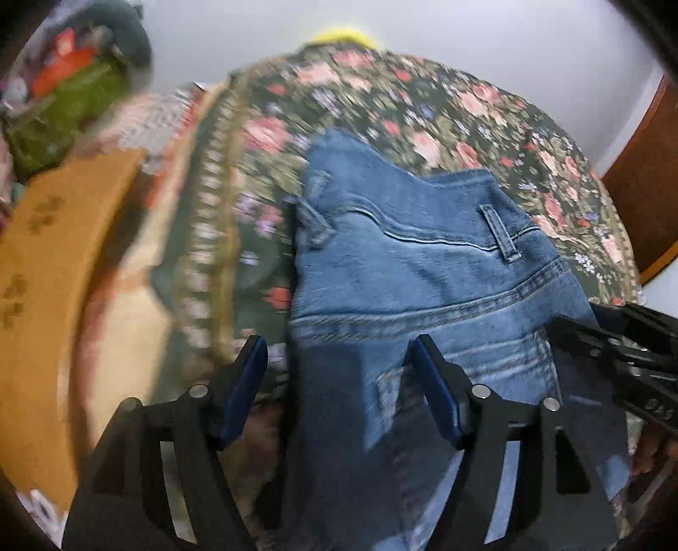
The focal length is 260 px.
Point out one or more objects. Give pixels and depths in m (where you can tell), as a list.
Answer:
- wooden door [644, 182]
- floral bedspread [424, 110]: 0.278 m

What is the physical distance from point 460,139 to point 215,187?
0.979 feet

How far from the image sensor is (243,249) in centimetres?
17.7

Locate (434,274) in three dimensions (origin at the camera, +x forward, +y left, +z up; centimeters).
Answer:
(12.3, -4.6, -0.1)

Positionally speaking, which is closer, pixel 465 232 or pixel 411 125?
pixel 465 232

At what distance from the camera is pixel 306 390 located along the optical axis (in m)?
0.09

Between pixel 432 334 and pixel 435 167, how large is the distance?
22.6 centimetres

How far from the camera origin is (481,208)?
15.1 cm

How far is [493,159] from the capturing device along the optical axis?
298mm

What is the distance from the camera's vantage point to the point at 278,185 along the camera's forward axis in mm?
200

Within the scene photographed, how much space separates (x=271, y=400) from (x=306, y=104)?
284mm

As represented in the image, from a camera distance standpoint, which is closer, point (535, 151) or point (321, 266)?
point (321, 266)

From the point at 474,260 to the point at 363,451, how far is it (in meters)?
0.11

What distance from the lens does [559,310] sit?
4.27 inches

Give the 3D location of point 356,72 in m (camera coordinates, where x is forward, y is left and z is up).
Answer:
(0.267, -0.020, 0.262)

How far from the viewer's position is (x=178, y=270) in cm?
14.7

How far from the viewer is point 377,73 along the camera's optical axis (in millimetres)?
274

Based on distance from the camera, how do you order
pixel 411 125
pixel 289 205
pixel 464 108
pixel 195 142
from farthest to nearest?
pixel 464 108 → pixel 411 125 → pixel 195 142 → pixel 289 205
